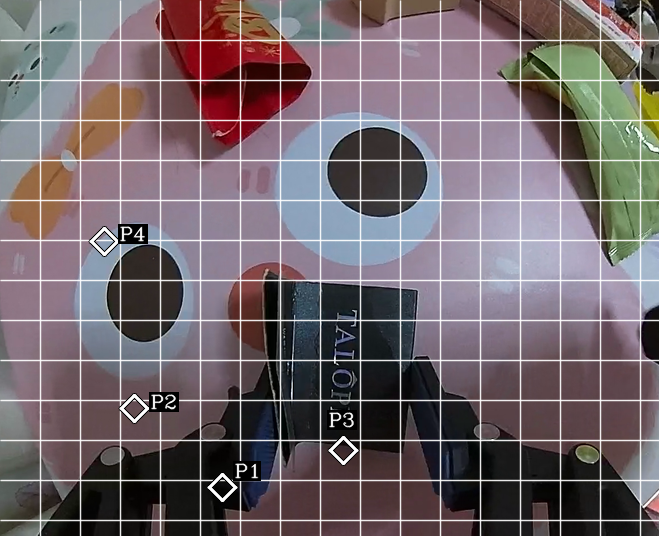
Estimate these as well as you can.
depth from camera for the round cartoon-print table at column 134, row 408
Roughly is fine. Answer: 13 centimetres
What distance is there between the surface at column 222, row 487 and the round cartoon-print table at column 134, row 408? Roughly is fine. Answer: 9 centimetres
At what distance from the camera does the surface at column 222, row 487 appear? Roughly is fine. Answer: 6 centimetres
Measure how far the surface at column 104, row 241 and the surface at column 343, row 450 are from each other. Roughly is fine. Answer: 14 centimetres
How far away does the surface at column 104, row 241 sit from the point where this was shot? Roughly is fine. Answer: 14 centimetres
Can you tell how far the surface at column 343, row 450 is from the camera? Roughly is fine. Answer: 12 centimetres
